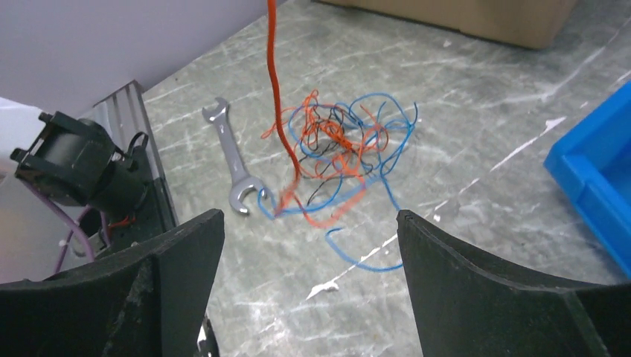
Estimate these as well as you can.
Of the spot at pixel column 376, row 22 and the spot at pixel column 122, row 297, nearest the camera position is the spot at pixel column 122, row 297.
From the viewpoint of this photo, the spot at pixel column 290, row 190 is 0.394 meters away.
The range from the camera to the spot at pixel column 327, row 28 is 0.539 meters.
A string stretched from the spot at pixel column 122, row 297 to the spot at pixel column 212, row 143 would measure 0.426 meters.
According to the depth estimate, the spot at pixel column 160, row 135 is 0.524 meters from the camera.
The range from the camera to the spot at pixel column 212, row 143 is 0.478 meters.
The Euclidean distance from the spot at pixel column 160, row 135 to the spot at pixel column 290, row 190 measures 0.274 meters.
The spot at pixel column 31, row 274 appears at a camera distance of 0.440 meters.
